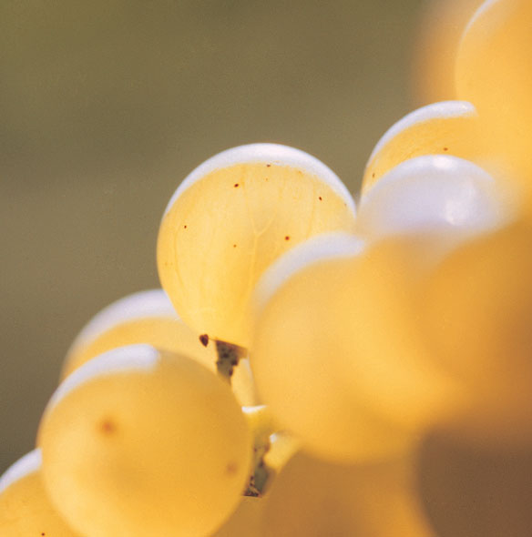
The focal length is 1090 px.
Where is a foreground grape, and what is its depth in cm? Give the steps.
Location: (241, 229)
Edge pixels: (174, 304), (311, 157)
Size in pixels = √((311 - 174)² + (304 - 157)²) = 201 px
Real size ≈ 1.5 cm
Depth = focal length · real size / size in pixels = 1090 · 1.5 / 201 = 8.1 cm
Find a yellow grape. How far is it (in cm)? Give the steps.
Location: (321, 354)
Edge pixels: (295, 248), (344, 460)
Size in pixels = √((344 - 295)² + (460 - 248)²) = 218 px
Real size ≈ 1.4 cm
Depth = focal length · real size / size in pixels = 1090 · 1.4 / 218 = 7.0 cm
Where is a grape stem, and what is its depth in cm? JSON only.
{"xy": [228, 358], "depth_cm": 8.7}
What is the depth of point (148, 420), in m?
0.073
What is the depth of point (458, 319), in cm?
6.6
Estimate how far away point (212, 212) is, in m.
0.083
